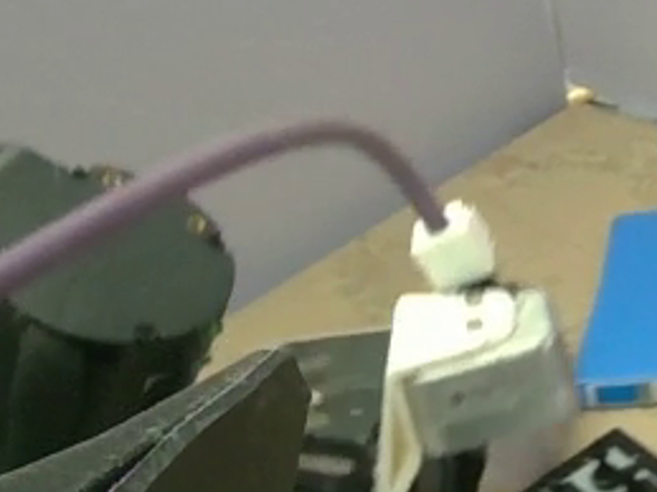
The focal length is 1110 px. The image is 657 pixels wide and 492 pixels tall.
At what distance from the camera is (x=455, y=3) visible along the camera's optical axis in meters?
0.99

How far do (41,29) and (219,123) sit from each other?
0.474 feet

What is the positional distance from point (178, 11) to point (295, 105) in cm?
12.1

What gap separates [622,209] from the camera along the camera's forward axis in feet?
2.84

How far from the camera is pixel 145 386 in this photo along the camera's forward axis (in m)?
0.27

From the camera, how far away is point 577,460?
62.4 cm

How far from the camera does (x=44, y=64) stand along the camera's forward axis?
2.688 feet

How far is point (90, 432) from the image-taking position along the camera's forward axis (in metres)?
0.27

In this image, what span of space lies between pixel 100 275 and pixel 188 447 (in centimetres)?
15.3

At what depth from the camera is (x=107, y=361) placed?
0.859 ft

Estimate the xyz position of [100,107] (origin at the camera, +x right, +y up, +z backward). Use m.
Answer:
(-0.152, 0.097, -0.848)

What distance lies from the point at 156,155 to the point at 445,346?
2.044 ft

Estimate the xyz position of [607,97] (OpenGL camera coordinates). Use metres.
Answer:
(0.267, 0.145, -1.044)

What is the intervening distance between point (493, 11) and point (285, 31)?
21.4 centimetres

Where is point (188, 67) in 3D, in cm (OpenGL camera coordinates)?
(-9.6, 13.2, -87.5)

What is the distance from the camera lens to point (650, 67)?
969 mm

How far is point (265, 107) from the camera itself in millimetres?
916
